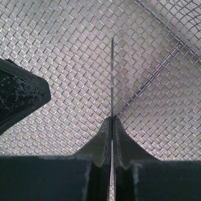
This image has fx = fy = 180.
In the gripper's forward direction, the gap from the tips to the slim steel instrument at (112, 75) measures 28 millimetres.
